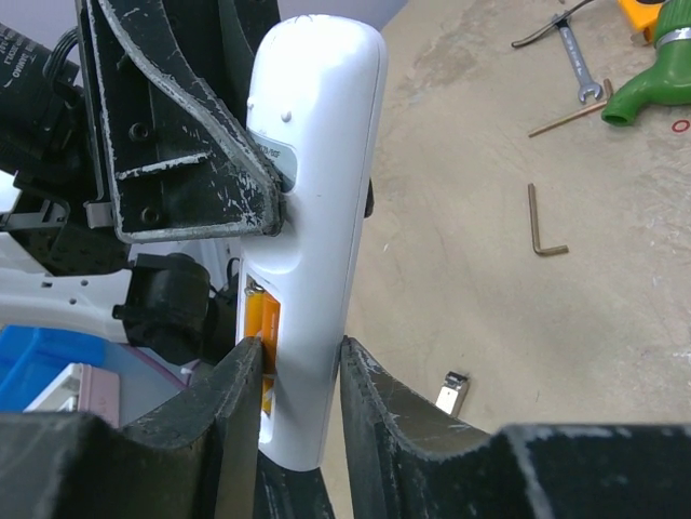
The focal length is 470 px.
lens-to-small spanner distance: 34.7 centimeters
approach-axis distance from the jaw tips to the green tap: 19.8 centimeters
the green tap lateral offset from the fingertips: right 23.5 centimeters
